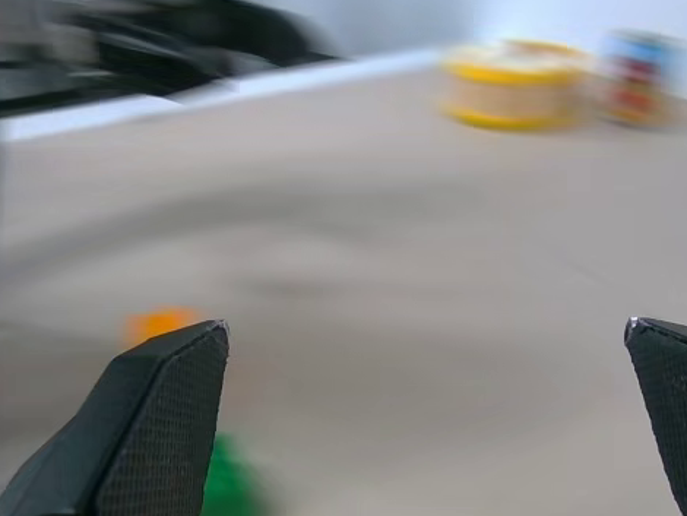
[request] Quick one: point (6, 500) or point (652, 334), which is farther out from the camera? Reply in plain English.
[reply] Checking point (652, 334) against point (6, 500), the farther from the camera turns out to be point (652, 334).
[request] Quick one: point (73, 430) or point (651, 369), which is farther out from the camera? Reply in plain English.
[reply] Checking point (651, 369) against point (73, 430), the farther from the camera turns out to be point (651, 369).
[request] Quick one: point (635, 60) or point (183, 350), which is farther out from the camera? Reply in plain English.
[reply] Checking point (183, 350) against point (635, 60), the farther from the camera turns out to be point (635, 60).
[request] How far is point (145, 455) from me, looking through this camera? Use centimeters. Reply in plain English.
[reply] From where the picture was taken, point (145, 455) is about 6.7 centimetres away.
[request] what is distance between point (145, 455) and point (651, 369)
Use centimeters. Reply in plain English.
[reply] A string stretched from point (145, 455) to point (651, 369) would measure 7.6 centimetres.
